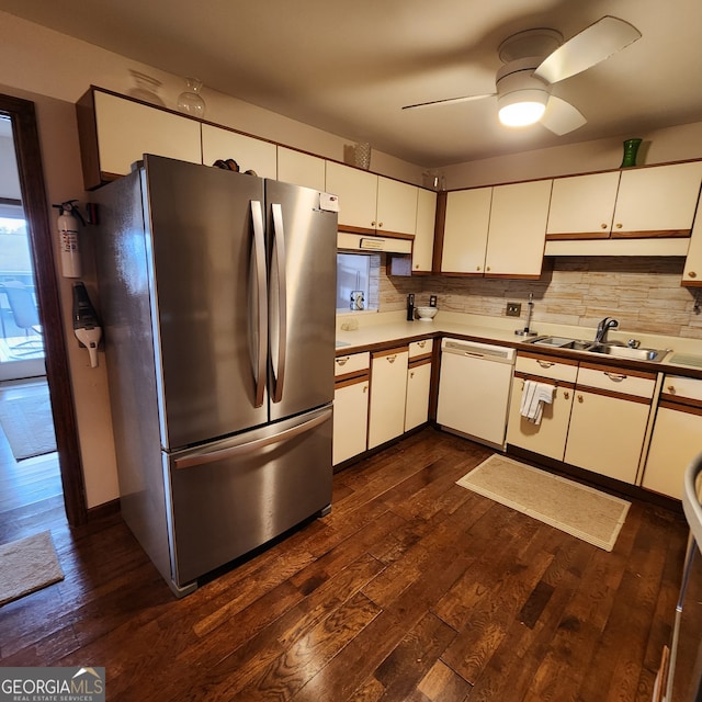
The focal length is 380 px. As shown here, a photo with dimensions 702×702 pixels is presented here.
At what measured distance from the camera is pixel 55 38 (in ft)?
5.58

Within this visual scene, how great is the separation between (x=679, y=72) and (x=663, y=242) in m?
0.97

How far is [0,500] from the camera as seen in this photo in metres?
2.29

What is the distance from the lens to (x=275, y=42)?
1.72 m

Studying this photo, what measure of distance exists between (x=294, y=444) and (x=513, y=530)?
4.44 ft

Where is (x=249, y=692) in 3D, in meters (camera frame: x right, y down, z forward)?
(-0.35, 1.17, 1.30)

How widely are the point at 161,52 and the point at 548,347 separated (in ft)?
9.36

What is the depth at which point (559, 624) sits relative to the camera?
62.7 inches

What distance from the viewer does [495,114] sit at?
241 cm

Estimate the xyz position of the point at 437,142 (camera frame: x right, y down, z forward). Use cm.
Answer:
(68, -165, 300)

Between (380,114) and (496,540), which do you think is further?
(380,114)

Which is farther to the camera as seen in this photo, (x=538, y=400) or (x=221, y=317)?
(x=538, y=400)

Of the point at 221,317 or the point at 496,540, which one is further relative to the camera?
the point at 496,540

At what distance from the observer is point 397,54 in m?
1.79

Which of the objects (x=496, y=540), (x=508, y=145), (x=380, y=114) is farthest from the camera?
(x=508, y=145)

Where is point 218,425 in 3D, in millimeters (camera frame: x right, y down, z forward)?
(-560, 314, 1608)

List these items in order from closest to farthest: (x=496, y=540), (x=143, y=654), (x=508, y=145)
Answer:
1. (x=143, y=654)
2. (x=496, y=540)
3. (x=508, y=145)

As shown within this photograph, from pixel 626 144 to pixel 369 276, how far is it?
208 centimetres

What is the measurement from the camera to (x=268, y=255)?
1.64 meters

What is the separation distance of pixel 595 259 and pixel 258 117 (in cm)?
264

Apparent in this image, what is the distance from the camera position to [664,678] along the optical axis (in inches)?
49.8

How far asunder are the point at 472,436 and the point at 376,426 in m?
0.92

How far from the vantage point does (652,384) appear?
2316mm
